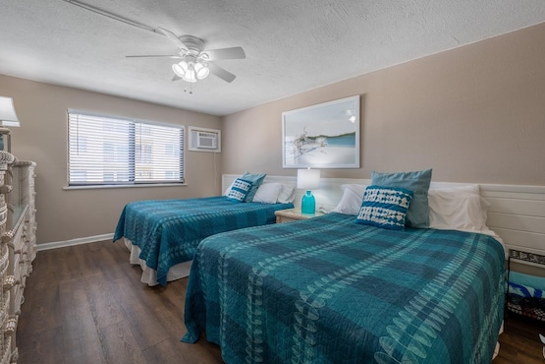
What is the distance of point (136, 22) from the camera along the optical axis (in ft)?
5.90

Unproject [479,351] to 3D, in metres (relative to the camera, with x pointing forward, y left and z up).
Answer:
(1.03, -0.87, -0.71)

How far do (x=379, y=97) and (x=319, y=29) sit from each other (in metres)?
1.21

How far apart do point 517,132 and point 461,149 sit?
0.38 metres

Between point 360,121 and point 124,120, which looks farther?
point 124,120

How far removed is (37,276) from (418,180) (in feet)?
12.6

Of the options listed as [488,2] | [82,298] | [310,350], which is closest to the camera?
[310,350]

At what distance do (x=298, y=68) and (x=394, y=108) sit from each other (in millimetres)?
1183

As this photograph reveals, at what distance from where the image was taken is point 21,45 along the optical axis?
214cm

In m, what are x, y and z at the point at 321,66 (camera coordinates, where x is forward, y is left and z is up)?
(2.65, -0.56, 1.33)

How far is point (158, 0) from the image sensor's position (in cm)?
158

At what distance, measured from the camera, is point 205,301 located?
1518 mm

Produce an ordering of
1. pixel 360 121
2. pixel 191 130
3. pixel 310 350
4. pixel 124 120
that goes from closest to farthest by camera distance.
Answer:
pixel 310 350, pixel 360 121, pixel 124 120, pixel 191 130

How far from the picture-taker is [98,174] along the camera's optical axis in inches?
143

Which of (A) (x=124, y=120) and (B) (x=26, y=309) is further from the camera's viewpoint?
(A) (x=124, y=120)

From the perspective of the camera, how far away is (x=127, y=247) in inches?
130

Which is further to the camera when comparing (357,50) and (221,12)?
(357,50)

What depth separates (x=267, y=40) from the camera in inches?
83.1

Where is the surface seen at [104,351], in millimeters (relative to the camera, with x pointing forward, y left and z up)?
(1491, 1067, -1071)

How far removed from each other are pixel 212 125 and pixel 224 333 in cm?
430

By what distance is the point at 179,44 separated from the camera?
1988 millimetres

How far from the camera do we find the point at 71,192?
337 cm

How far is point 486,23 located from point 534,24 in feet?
1.24
